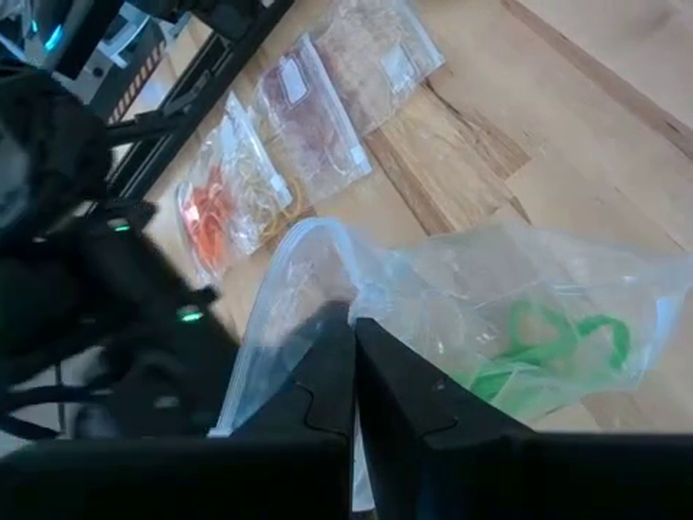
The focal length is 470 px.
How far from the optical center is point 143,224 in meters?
0.23

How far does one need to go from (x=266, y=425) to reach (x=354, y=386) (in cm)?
1.8

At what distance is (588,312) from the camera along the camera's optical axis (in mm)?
269

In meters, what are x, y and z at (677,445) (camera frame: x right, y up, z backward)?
(0.025, -0.014, -0.038)

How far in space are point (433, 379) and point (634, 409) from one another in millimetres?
227

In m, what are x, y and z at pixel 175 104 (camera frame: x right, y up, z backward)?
(-0.207, 0.188, -0.550)

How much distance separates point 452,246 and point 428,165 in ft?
0.23

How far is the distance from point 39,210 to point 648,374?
0.30 metres

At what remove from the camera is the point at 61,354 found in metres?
0.16

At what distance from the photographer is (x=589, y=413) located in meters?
0.26

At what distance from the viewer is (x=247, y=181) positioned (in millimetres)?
462

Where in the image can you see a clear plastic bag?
(503,295)

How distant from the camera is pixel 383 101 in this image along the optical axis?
395mm

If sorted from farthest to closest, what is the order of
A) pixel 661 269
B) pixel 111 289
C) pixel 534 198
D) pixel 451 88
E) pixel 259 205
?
pixel 259 205, pixel 451 88, pixel 534 198, pixel 661 269, pixel 111 289

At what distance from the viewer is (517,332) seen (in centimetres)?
28.0

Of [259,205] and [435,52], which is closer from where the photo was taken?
[435,52]

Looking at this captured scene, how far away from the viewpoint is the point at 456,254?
319 millimetres

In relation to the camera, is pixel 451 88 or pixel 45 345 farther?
pixel 451 88
